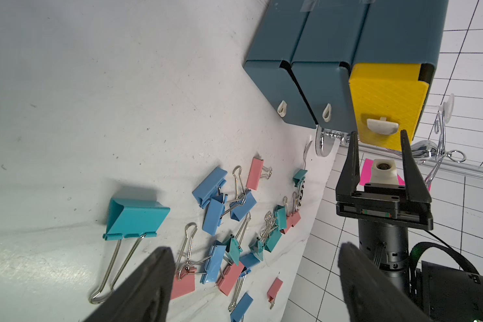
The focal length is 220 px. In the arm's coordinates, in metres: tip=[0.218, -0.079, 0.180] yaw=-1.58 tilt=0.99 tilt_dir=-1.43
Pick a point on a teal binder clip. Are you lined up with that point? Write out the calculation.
Teal binder clip: at (136, 217)
Where the gripper would land if it went straight down: (84, 157)
Error right in the picture ≈ 0.022 m
Error up in the picture ≈ -0.063 m
Picture right, in the arm's axes = (cos(yaw), sin(yaw)) = (cos(-1.58), sin(-1.58)) = (-0.009, -1.000)
Picture up, in the arm's axes = (-sin(yaw), cos(yaw)) = (1.000, -0.009)
Move = error right · picture right + error up · picture up = 0.022 · (-0.009, -1.000) + (-0.063) · (1.000, -0.009) = (-0.063, -0.021) m
New position = tip + move = (0.218, -0.079) + (-0.063, -0.021) = (0.155, -0.100) m
Length of the move = √((-0.063)² + (-0.021)²) = 0.066 m
Lined up (within 0.02 m)? 0.066 ≥ 0.02, so no
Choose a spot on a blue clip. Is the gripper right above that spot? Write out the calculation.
Blue clip: at (210, 187)
Where the gripper would land if it went straight down: (84, 157)
Error right in the picture ≈ 0.119 m
Error up in the picture ≈ -0.085 m
Picture right, in the arm's axes = (cos(yaw), sin(yaw)) = (cos(-1.58), sin(-1.58)) = (-0.009, -1.000)
Picture up, in the arm's axes = (-sin(yaw), cos(yaw)) = (1.000, -0.009)
Move = error right · picture right + error up · picture up = 0.119 · (-0.009, -1.000) + (-0.085) · (1.000, -0.009) = (-0.086, -0.118) m
New position = tip + move = (0.218, -0.079) + (-0.086, -0.118) = (0.132, -0.197) m
Length of the move = √((-0.086)² + (-0.118)²) = 0.146 m
Lined up (within 0.02 m)? 0.146 ≥ 0.02, so no
